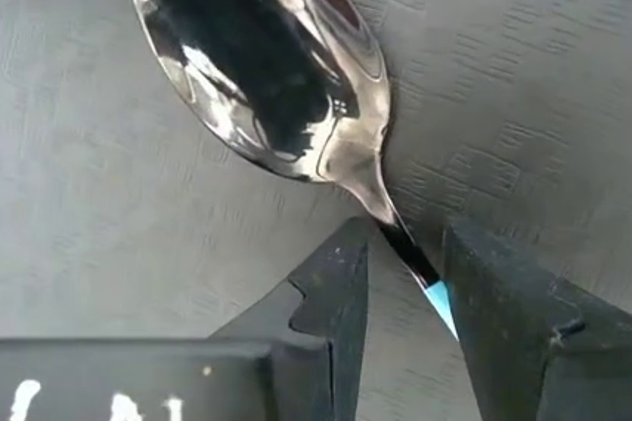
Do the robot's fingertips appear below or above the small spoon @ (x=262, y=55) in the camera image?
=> The robot's fingertips appear below the small spoon @ (x=262, y=55) in the camera image.
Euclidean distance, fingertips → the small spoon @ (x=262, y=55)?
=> My estimate: 0.053 m.
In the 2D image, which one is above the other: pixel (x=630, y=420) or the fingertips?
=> The fingertips appear above pixel (x=630, y=420) in the 2D image.
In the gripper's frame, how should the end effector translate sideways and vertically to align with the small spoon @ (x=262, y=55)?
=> Shift 0.032 m to the left and 0.042 m up.
